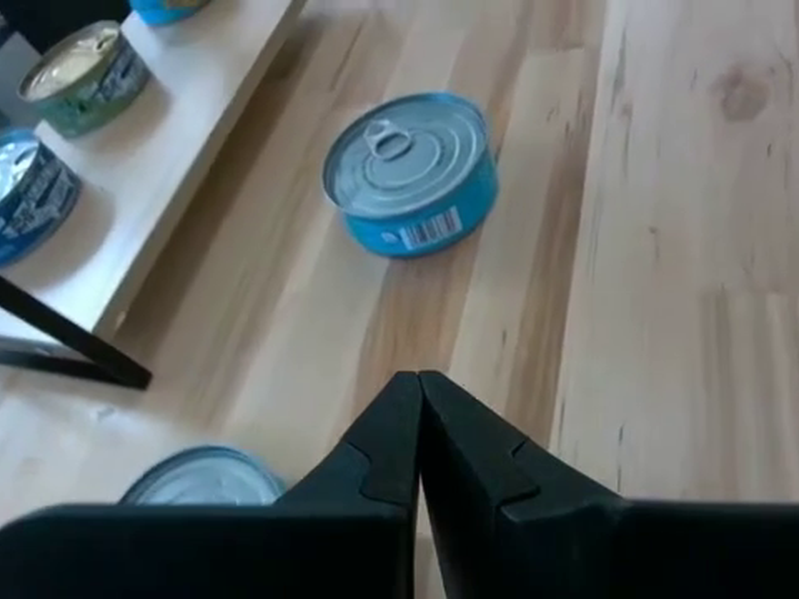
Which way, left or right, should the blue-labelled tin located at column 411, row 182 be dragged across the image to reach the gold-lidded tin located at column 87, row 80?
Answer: left
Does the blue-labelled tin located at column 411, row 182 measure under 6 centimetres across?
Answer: nope
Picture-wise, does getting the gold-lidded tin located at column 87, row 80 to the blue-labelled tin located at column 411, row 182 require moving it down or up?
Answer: down
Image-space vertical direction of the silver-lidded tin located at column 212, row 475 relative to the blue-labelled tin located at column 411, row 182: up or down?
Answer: down
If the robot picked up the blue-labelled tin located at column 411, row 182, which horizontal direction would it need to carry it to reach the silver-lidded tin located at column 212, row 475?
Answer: left
